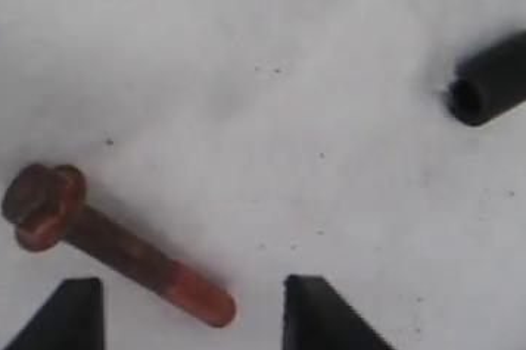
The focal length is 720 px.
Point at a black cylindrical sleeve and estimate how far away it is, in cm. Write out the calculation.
Pixel: (509, 75)
Edges: (492, 44), (524, 102)
Size in pixels = √((524 − 492)² + (102 − 44)²) = 66 px
Physical size ≈ 1.9 cm
Distance from the camera = focal length × physical size ÷ size in pixels = 720 × 1.9 ÷ 66 = 20.7 cm
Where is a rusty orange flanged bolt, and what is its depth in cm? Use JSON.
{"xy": [114, 247], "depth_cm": 17.2}
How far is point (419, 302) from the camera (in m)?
0.24
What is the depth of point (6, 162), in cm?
16.2
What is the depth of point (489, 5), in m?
0.21
